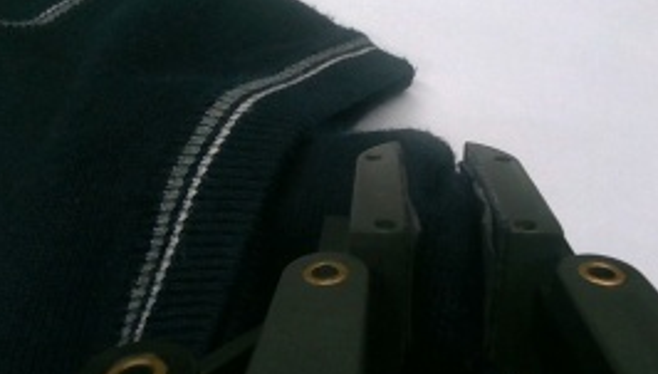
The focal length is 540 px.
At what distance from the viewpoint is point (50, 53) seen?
0.635 feet

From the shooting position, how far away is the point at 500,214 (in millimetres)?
79

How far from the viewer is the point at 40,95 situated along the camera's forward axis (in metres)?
0.18

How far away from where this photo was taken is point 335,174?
133mm

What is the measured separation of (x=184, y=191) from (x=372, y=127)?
0.227 feet

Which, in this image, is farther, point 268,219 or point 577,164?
point 577,164

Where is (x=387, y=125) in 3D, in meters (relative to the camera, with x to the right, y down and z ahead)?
(0.020, -0.021, 0.177)

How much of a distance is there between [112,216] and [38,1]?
0.12 m

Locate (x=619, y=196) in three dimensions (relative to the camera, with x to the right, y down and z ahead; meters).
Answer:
(0.092, 0.003, 0.160)

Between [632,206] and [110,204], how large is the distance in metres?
0.15

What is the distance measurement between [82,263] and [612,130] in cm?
16.3

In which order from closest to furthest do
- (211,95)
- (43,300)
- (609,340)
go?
(609,340)
(43,300)
(211,95)

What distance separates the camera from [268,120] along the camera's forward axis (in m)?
0.15

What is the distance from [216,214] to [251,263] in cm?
1.4

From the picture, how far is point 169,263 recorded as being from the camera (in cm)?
11.8

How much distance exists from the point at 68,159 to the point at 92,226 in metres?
0.03

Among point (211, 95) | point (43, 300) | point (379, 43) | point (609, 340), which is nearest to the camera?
point (609, 340)

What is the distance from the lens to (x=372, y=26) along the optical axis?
0.21 m

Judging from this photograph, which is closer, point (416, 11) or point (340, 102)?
point (340, 102)

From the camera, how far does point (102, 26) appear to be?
0.638 ft

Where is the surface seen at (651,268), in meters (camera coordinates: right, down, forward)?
(0.093, 0.024, 0.146)

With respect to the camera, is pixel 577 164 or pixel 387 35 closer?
pixel 577 164

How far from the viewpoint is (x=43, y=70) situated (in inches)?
7.40
